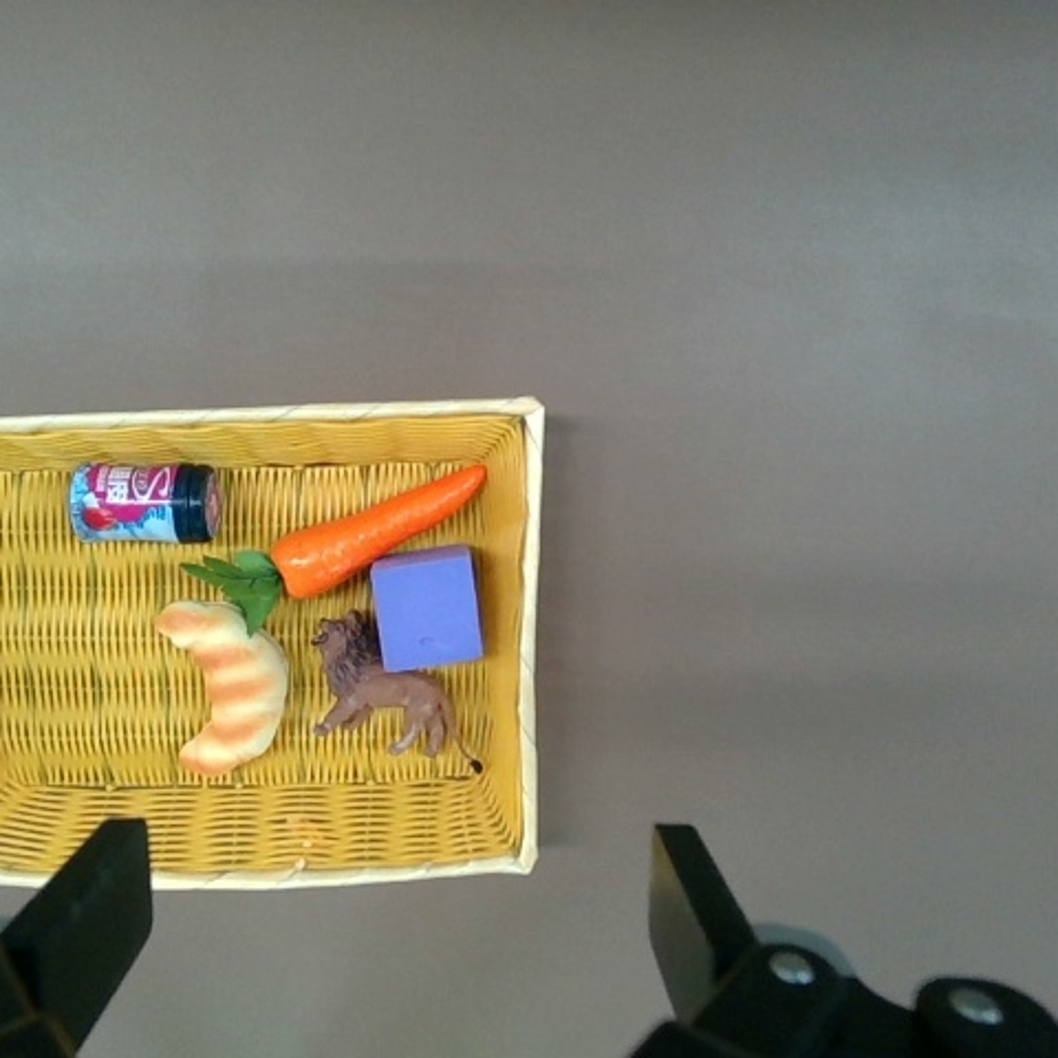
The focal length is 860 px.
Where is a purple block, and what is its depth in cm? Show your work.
Position in the image: (424, 589)
Edge pixels: (419, 552), (435, 663)
Apparent size = sqrt((435 - 419)^2 + (663 - 552)^2) = 112 px
Physical size: about 6.6 cm
Depth = focal length * physical size / apparent size = 860 * 6.6 / 112 = 50.7 cm
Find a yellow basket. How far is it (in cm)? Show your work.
Position in the image: (42, 704)
Edge pixels: (195, 413), (214, 886)
Apparent size = sqrt((214 - 195)^2 + (886 - 413)^2) = 473 px
Physical size: about 29.1 cm
Depth = focal length * physical size / apparent size = 860 * 29.1 / 473 = 52.9 cm
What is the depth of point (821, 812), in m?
0.593
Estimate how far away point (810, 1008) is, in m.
0.097
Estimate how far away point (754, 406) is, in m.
0.547
